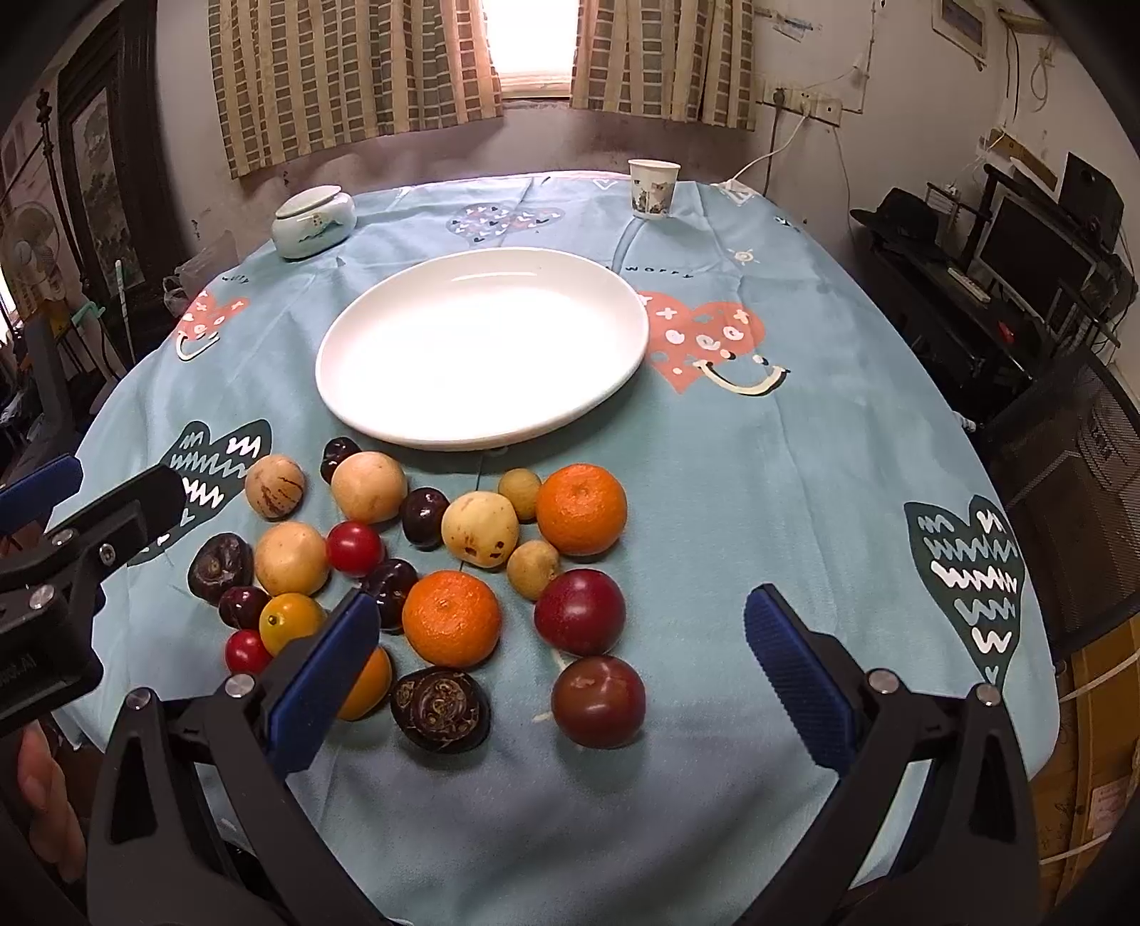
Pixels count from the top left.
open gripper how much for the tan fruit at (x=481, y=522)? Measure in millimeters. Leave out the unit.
38

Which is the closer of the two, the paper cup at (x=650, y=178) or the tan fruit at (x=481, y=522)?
tan fruit

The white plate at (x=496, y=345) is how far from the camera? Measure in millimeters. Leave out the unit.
337

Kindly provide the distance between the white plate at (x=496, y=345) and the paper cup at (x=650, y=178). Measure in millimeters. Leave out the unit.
370

